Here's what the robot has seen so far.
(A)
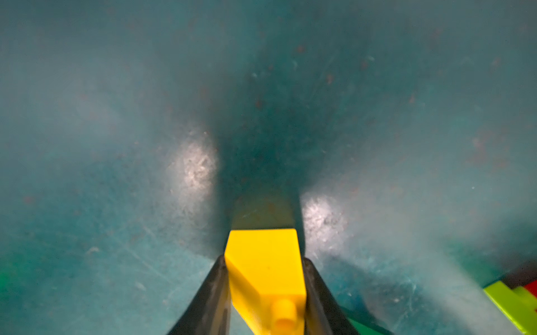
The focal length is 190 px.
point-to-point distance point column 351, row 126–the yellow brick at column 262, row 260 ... 6.2 centimetres.
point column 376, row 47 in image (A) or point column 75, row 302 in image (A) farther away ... Point column 75, row 302 in image (A).
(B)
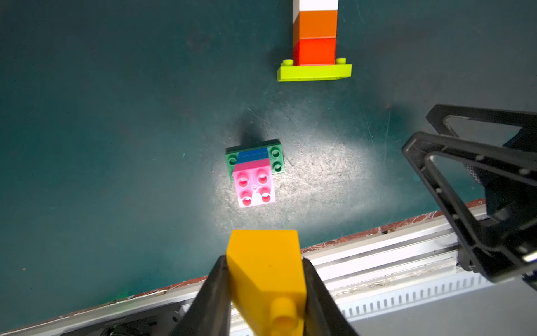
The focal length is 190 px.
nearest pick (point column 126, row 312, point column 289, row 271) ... Point column 289, row 271.
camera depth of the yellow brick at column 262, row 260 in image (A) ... 7.8 centimetres.
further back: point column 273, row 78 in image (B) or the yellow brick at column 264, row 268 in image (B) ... Point column 273, row 78 in image (B).
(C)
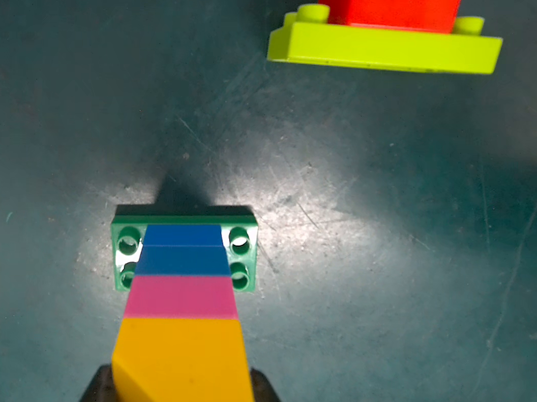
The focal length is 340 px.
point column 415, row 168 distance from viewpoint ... 15.0 centimetres.
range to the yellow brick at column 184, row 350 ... 7.3 centimetres.
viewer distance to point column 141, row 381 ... 6.4 centimetres.
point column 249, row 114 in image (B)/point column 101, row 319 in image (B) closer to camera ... Point column 249, row 114 in image (B).
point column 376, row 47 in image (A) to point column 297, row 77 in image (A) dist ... 2.7 centimetres.
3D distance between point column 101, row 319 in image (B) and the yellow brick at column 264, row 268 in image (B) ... 37.3 centimetres.
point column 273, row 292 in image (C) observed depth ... 15.8 centimetres.
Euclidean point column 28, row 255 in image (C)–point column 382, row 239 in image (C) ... 15.2 centimetres.
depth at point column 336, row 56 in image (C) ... 10.2 centimetres.
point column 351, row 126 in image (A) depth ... 7.2 centimetres.
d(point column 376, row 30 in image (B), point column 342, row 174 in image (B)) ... 14.2 centimetres.
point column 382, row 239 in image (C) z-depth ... 15.8 centimetres.
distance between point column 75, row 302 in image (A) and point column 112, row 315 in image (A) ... 2.1 centimetres.
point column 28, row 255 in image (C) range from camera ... 13.0 centimetres.
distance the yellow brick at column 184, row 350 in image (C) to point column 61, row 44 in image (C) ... 10.6 centimetres.
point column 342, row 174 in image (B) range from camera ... 22.5 centimetres.
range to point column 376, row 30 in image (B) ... 18.3 centimetres.
